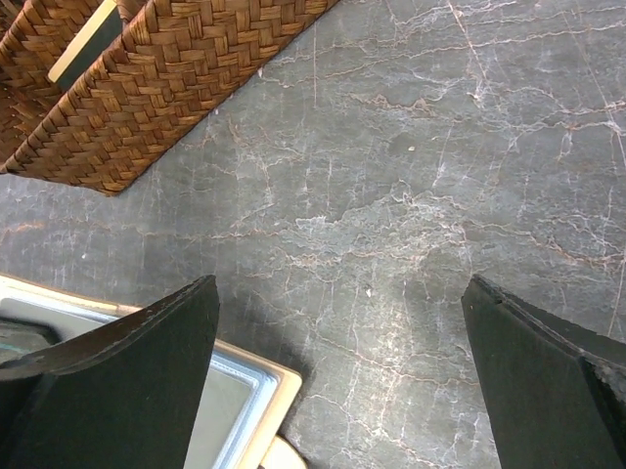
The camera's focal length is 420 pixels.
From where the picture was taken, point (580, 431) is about 72mm away.
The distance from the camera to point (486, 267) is 182mm.
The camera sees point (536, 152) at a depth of 175mm.
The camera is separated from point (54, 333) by 208mm.
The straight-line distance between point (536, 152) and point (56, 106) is 259mm.
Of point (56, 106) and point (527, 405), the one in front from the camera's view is point (527, 405).
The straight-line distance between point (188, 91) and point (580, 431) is 262mm.
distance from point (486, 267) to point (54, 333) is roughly 203mm
